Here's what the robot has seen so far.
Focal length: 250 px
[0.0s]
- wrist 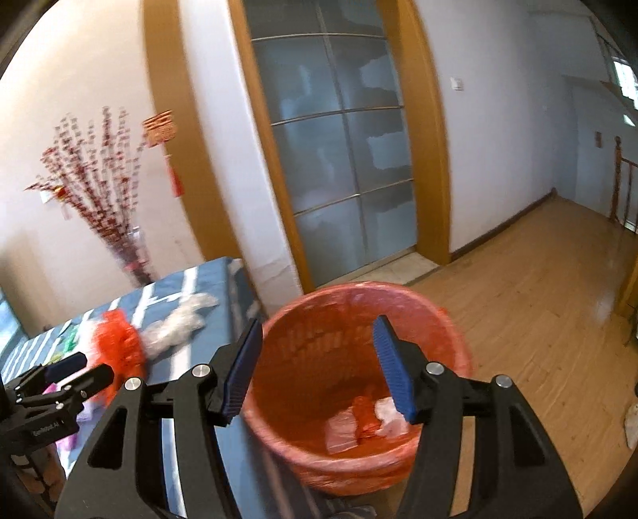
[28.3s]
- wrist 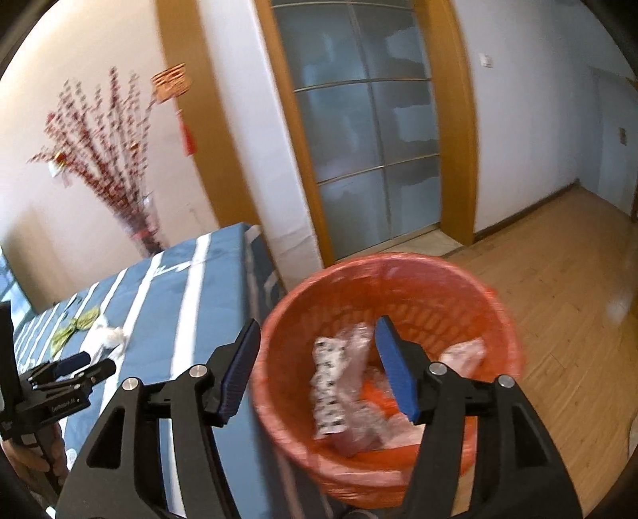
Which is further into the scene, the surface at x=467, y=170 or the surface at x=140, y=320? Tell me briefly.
The surface at x=467, y=170.
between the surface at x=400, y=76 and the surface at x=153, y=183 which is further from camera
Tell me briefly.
The surface at x=400, y=76 sits farther back.
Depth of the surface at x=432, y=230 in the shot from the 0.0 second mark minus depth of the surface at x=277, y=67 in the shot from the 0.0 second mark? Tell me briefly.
55.4 centimetres more distance.
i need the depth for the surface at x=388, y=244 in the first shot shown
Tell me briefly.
Roughly 168.3 centimetres from the viewpoint.
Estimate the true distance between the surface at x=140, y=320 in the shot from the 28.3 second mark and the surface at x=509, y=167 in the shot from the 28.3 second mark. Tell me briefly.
My estimate is 201.1 centimetres.
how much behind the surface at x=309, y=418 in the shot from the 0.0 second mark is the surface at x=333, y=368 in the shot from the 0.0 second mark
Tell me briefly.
It's 5.8 centimetres deeper.
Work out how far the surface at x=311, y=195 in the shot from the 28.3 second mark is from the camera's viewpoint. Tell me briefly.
Estimated at 95.4 centimetres.
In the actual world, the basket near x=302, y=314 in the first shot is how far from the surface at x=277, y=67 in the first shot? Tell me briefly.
It comes to 124.1 centimetres.
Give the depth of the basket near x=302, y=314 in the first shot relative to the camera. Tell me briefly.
I'd estimate 37.9 centimetres.
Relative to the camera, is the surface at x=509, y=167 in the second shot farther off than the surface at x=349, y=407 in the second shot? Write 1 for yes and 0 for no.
1
